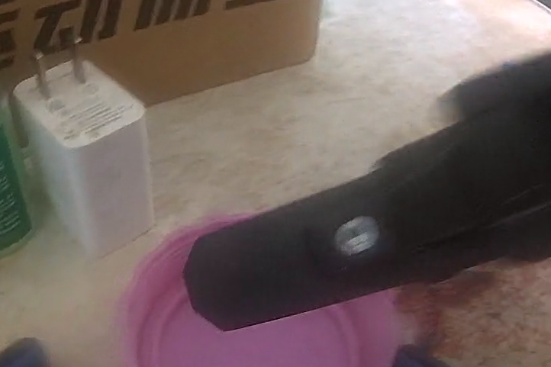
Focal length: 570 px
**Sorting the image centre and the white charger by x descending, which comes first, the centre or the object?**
the centre

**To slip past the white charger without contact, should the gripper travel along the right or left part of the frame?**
right

